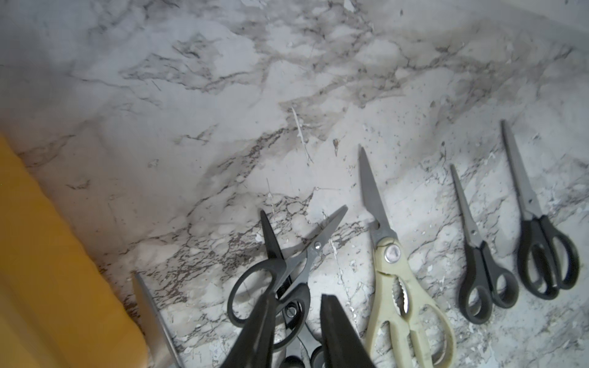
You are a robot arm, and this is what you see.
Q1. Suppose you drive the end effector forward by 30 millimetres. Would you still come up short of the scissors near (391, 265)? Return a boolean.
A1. True

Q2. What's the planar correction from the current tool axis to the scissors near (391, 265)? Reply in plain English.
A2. The sideways and vertical offset from the gripper's axis to the scissors near (391, 265) is 7.8 centimetres to the right and 4.2 centimetres down.

